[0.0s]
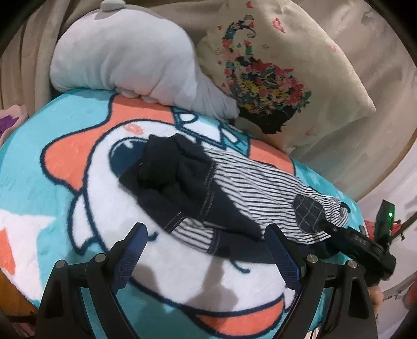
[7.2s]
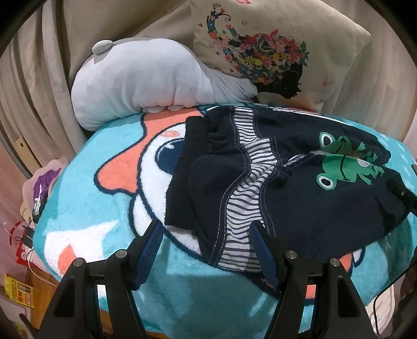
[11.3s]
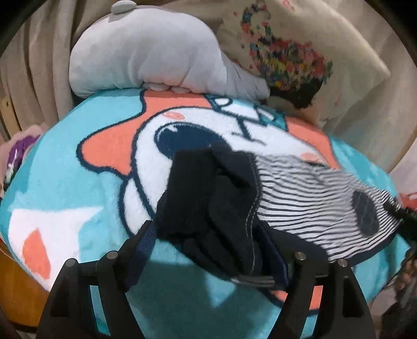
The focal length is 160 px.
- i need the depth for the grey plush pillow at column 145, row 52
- Roughly 19 cm.
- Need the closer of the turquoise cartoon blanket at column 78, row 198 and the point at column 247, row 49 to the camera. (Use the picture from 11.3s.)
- The turquoise cartoon blanket at column 78, row 198, by the look of it.
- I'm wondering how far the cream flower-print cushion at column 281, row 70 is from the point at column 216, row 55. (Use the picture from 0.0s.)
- Straight line: 11 cm.
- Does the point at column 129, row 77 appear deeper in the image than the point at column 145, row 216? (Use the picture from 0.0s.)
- Yes.
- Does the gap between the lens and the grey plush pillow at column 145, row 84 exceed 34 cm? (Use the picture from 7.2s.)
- No.
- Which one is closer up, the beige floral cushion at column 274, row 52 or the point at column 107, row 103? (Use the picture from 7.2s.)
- Pretty sure it's the beige floral cushion at column 274, row 52.
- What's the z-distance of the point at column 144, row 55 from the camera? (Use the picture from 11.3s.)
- About 19 cm.
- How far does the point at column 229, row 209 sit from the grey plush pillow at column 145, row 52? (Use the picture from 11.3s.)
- Looks like 27 cm.
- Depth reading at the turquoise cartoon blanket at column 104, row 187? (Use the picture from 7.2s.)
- About 20 cm from the camera.
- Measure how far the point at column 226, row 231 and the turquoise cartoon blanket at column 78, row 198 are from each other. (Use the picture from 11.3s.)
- Around 14 cm.
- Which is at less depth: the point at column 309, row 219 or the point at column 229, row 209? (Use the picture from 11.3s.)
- The point at column 229, row 209, by the look of it.
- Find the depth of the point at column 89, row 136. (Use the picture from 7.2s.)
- The camera is 37 cm from the point at column 89, row 136.
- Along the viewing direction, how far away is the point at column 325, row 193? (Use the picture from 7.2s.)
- Depth: 16 cm.
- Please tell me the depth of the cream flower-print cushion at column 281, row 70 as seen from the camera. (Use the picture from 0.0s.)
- Looks like 19 cm.
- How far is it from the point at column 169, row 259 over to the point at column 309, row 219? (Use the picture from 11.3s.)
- 14 cm or so.
